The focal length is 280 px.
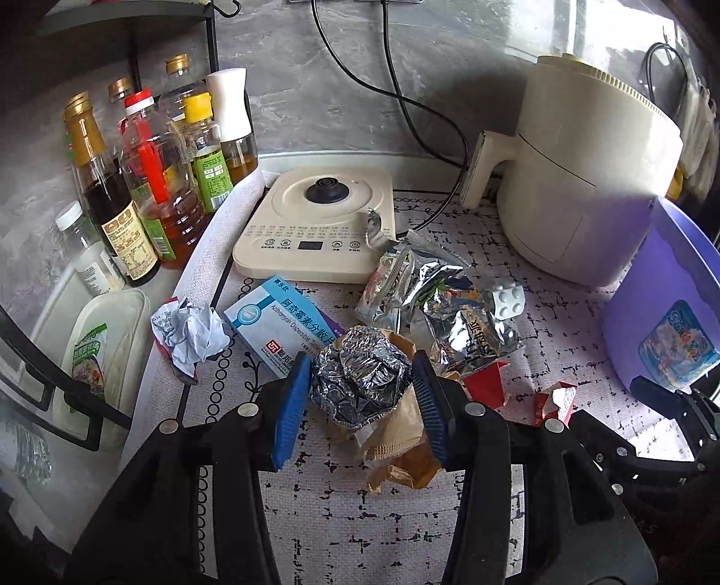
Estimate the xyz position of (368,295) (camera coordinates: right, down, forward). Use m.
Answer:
(0.008, 0.007, 0.242)

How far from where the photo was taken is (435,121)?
1.160 ft

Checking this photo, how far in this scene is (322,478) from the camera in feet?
0.516

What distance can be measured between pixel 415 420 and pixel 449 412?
3.01 inches

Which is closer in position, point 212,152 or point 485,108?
point 212,152

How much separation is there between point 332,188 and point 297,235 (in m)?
0.087

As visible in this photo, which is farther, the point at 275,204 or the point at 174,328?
the point at 275,204

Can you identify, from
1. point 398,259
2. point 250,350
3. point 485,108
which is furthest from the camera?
point 485,108

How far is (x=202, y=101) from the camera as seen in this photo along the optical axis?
227 mm

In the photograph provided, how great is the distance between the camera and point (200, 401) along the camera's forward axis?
189 millimetres

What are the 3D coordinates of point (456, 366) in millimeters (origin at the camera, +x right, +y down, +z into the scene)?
(73, 58, 192)

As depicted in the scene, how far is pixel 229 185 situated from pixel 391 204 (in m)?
0.215

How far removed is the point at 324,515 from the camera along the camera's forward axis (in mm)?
139

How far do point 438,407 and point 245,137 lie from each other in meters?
0.388

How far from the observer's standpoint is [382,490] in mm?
151

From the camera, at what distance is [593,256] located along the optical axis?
0.237 meters

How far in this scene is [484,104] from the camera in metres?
0.322

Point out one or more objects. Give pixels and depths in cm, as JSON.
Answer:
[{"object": "blue medicine box", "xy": [279, 324], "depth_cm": 21.7}, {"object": "brown paper bag", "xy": [405, 443], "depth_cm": 13.6}, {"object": "crumpled foil ball", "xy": [360, 392], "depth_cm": 10.8}]
